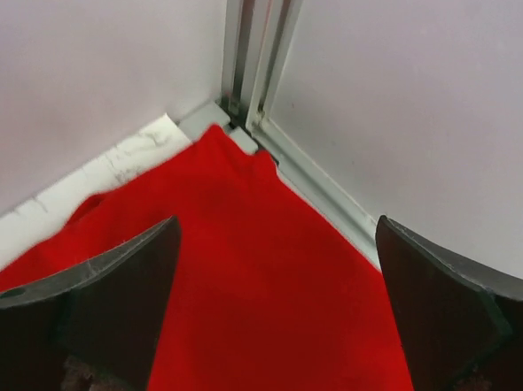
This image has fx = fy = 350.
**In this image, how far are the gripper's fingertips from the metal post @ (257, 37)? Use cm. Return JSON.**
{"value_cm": 12.0}

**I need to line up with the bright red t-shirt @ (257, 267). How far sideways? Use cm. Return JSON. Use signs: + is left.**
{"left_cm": 1.3}

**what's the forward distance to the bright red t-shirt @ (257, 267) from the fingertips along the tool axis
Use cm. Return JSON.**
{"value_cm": 1.3}

